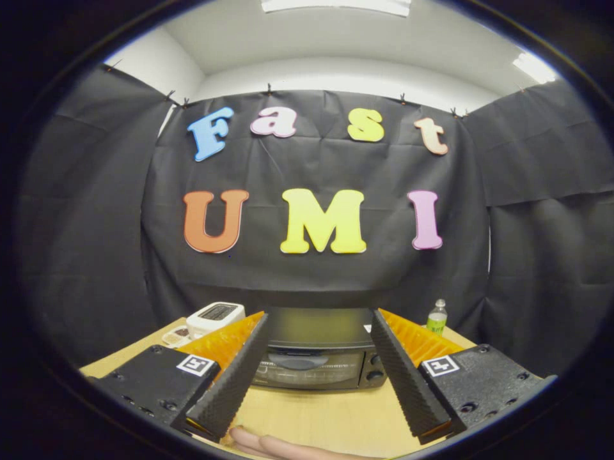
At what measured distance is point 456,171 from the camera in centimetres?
79.9

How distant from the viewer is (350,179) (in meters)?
0.85

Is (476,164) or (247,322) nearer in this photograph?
(247,322)

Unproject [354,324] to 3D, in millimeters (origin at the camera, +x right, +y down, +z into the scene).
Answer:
(106, 252, 418)

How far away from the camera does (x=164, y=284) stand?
73.3 centimetres

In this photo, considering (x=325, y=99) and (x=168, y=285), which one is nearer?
(x=168, y=285)

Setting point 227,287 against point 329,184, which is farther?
point 329,184

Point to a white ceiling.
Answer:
(332,45)

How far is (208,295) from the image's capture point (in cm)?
72.9

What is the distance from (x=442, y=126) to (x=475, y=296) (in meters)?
1.12

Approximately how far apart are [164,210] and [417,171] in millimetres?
1194

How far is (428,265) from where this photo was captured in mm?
759

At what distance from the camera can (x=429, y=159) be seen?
838mm

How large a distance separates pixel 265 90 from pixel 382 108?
0.71 m

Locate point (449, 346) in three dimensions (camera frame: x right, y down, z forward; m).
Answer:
(0.073, 0.071, 0.070)

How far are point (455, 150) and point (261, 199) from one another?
3.438 feet

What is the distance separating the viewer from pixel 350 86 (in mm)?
960

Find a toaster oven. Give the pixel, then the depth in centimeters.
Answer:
(319, 351), 31.4 centimeters

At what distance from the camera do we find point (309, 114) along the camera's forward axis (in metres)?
0.90
